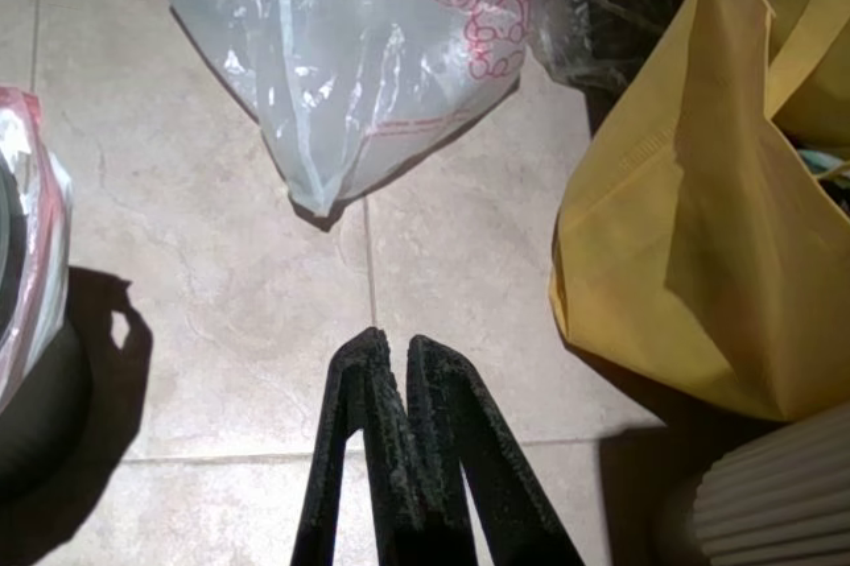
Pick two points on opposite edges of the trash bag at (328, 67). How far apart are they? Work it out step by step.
Actual span ≈ 26.6 cm
Edges: (211, 67), (520, 67)
Apparent span = 520 − 211 = 309 px
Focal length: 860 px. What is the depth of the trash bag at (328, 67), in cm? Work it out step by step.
Depth = focal length × actual span / apparent span = 860 × 26.6 / 309 = 74.0 cm
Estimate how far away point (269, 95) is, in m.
0.713
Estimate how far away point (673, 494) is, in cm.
65.4
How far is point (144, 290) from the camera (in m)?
0.719
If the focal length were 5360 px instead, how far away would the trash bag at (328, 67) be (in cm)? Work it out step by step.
Depth = focal length × actual span / apparent span = 5360 × 26.6 / 309 = 461.4 cm
